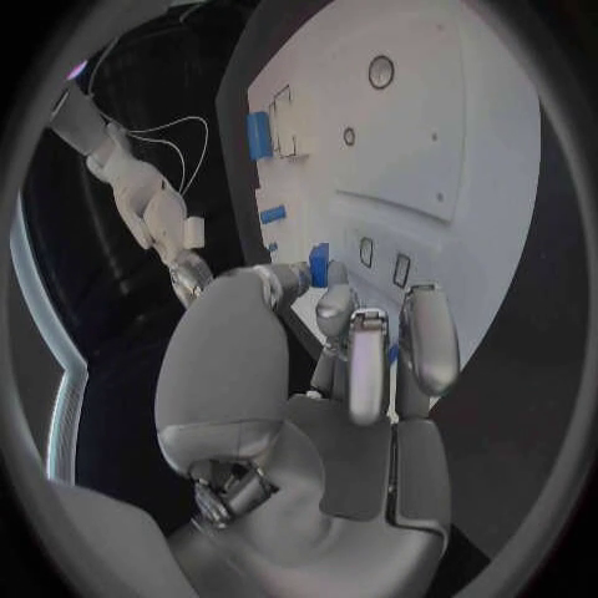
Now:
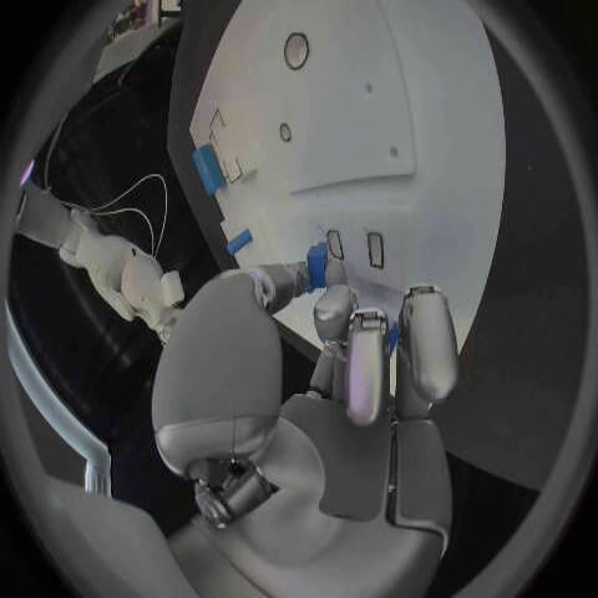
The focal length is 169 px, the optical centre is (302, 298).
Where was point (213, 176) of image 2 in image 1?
[262, 143]
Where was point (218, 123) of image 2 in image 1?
[284, 98]
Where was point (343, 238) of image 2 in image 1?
[375, 249]
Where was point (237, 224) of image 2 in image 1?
[273, 198]
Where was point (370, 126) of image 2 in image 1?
[426, 167]
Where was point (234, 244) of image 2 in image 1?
[265, 216]
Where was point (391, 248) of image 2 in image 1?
[415, 274]
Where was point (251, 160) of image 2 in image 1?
[306, 145]
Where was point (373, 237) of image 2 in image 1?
[402, 259]
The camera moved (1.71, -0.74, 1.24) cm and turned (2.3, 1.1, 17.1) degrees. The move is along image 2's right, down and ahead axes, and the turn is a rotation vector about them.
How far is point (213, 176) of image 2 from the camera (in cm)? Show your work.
In image 1: (262, 143)
Lens distortion: too large to triangulate
Estimated depth ≈ 20.6 cm
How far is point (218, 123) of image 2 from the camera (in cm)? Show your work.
In image 1: (284, 98)
Lens distortion: too large to triangulate
Estimated depth ≈ 13.9 cm
